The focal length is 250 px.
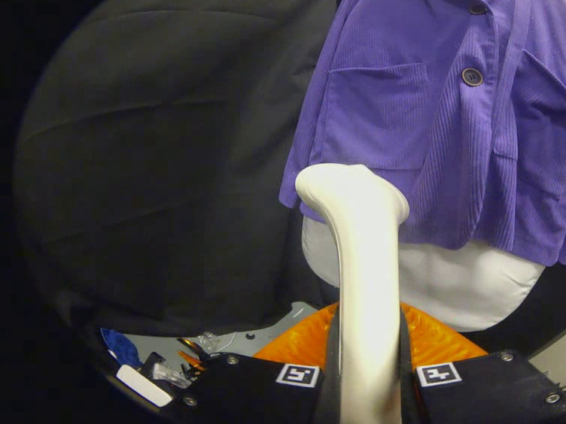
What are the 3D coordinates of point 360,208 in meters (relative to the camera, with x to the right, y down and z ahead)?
(0.040, -0.002, 0.125)

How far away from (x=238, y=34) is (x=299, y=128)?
0.576 meters

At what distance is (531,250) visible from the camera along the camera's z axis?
145 millimetres

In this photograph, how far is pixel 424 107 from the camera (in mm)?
195

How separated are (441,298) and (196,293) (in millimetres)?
958

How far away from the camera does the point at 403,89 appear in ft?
0.670

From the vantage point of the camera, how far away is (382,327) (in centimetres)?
9.2

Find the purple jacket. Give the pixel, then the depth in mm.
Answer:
(451, 106), 165 mm

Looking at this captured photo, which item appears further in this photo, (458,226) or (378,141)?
(378,141)

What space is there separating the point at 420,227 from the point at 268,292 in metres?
1.022

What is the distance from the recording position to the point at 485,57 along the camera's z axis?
0.126m

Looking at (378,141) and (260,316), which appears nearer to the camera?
(378,141)

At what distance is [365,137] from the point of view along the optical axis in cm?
25.1

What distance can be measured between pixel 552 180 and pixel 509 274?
123 mm

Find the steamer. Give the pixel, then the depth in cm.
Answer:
(363,279), 10.8 cm

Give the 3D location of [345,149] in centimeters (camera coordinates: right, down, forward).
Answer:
(7.0, -8.3, 27.0)

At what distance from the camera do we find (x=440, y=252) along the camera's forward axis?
0.211 metres

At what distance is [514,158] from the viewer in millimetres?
132

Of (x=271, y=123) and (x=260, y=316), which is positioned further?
(x=260, y=316)
